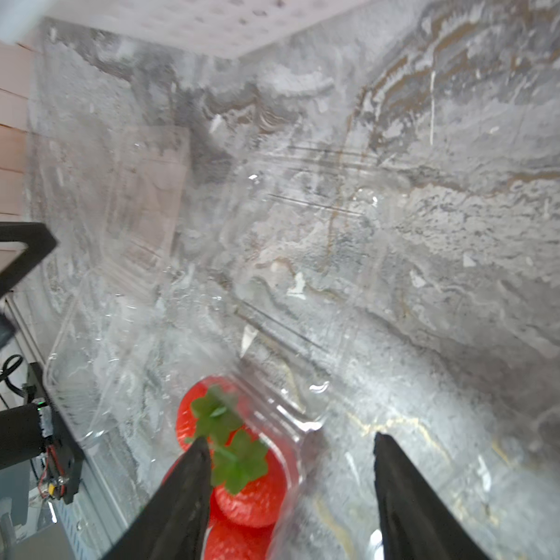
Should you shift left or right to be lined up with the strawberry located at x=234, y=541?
Left
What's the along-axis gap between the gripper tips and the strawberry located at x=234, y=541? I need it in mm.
19mm
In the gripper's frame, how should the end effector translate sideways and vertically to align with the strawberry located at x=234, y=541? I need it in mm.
Left: 30mm / down: 87mm
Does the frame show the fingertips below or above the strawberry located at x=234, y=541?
Above
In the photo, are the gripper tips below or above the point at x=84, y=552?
Above
